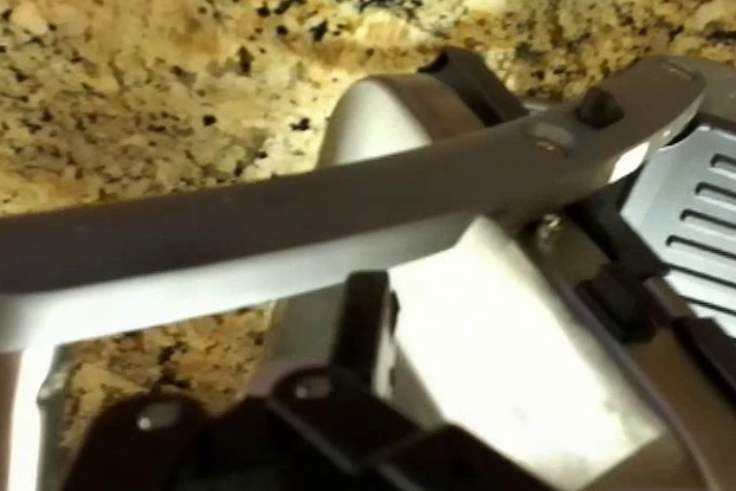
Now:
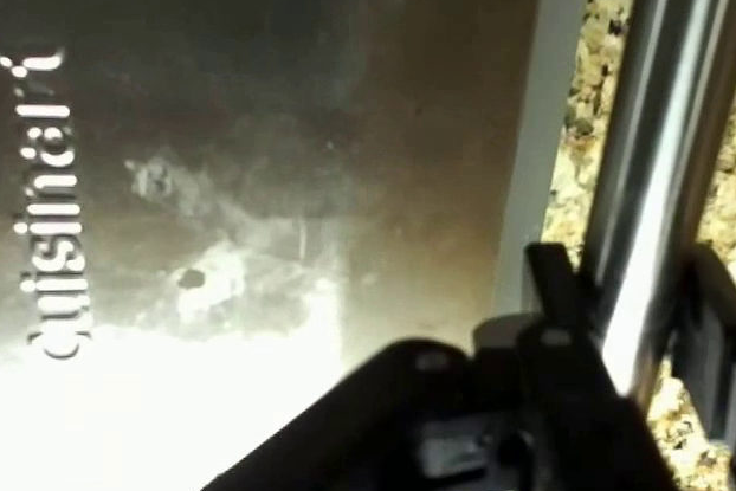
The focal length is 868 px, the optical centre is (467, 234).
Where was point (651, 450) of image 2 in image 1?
on the gripper
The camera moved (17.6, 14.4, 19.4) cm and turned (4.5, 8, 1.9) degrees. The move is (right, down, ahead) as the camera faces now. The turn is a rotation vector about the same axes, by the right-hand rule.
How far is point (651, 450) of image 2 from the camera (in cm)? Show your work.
Match in image 1: it moves with the camera, so can't triangulate
Depth ≈ 9.4 cm
